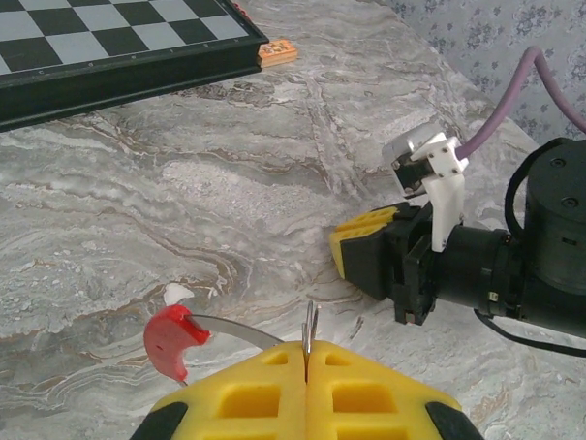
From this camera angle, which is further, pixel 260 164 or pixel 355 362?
pixel 260 164

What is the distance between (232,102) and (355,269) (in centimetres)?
24.5

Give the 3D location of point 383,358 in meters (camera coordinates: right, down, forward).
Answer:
(0.074, 0.113, 0.309)

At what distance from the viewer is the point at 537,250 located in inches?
7.82

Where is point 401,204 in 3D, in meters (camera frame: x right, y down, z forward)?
(0.091, -0.013, 0.317)

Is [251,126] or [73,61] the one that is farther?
[251,126]

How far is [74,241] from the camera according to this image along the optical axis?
0.289 m

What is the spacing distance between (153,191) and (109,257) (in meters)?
0.071

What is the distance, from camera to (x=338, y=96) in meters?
0.495

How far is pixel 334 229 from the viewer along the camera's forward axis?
1.211 feet

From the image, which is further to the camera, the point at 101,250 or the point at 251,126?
the point at 251,126

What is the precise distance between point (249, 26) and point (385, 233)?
31.7 cm

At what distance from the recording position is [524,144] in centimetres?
57.0

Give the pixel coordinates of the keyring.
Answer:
[231,328]

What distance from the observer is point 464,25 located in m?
0.692

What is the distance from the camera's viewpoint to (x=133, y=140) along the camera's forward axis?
1.177ft

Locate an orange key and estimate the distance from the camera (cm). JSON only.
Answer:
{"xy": [276, 53], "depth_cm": 48.3}

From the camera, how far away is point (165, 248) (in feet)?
1.008

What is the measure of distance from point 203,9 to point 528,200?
1.352 feet
